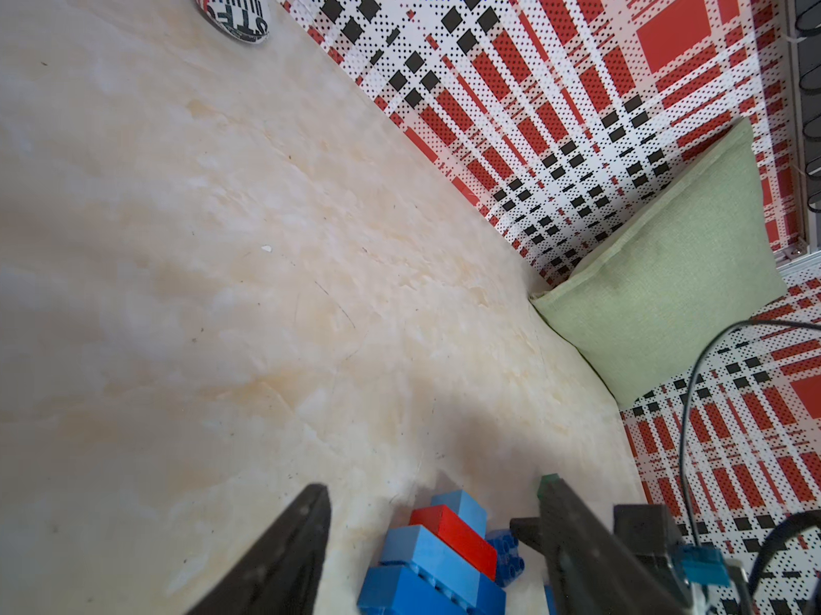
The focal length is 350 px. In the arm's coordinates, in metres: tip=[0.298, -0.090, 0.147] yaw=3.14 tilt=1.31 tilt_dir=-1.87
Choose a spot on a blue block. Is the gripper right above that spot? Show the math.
Blue block: pixel (457, 500)
Spot straight below the gripper: (222, 552)
Offset right in the picture ~ 0.142 m
Offset up in the picture ~ 0.040 m
Picture right, in the arm's axes = (cos(yaw), sin(yaw)) = (cos(3.14), sin(3.14)) = (-1.000, 0.002)
Picture up, in the arm's axes = (-sin(yaw), cos(yaw)) = (-0.002, -1.000)
Move = offset right * picture right + offset up * picture up = 0.142 * (-1.000, 0.002) + 0.040 * (-0.002, -1.000) = (-0.142, -0.040) m
Goal = tip + move = (0.298, -0.090) + (-0.142, -0.040) = (0.156, -0.130) m
Distance to move = sqrt((-0.142)**2 + (-0.040)**2) = 0.148 m
Lined up (within 0.02 m)? 0.148 >= 0.02, so no
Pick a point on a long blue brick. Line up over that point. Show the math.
Long blue brick: pixel (413, 547)
Spot straight below the gripper: (222, 552)
Offset right in the picture ~ 0.097 m
Offset up in the picture ~ 0.008 m
Picture right, in the arm's axes = (cos(yaw), sin(yaw)) = (cos(3.14), sin(3.14)) = (-1.000, 0.002)
Picture up, in the arm's axes = (-sin(yaw), cos(yaw)) = (-0.002, -1.000)
Move = offset right * picture right + offset up * picture up = 0.097 * (-1.000, 0.002) + 0.008 * (-0.002, -1.000) = (-0.097, -0.008) m
Goal = tip + move = (0.298, -0.090) + (-0.097, -0.008) = (0.201, -0.098) m
Distance to move = sqrt((-0.097)**2 + (-0.008)**2) = 0.097 m
Lined up already (within 0.02 m)? 0.097 >= 0.02, so no
